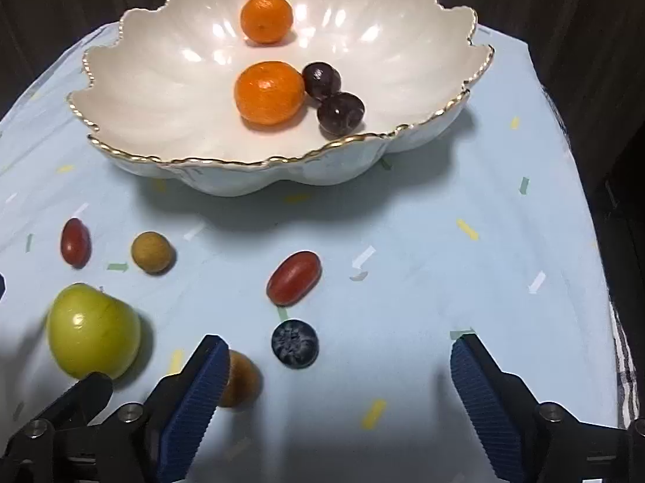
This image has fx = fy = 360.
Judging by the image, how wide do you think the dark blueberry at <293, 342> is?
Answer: 0.021 m.
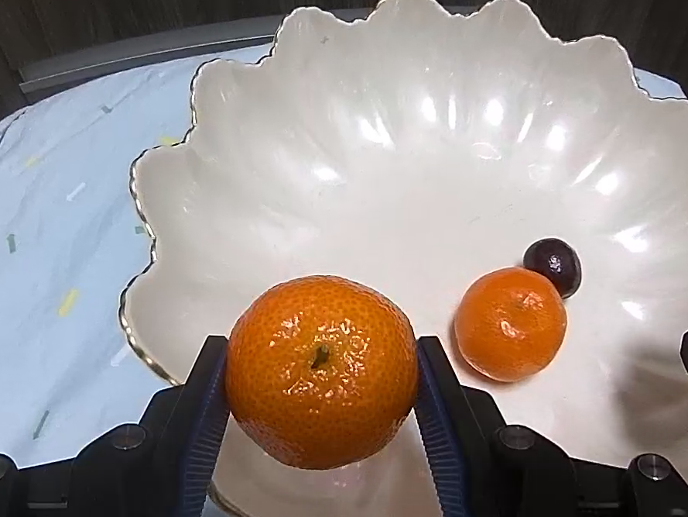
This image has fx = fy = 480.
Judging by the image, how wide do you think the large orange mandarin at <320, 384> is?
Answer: 0.043 m.
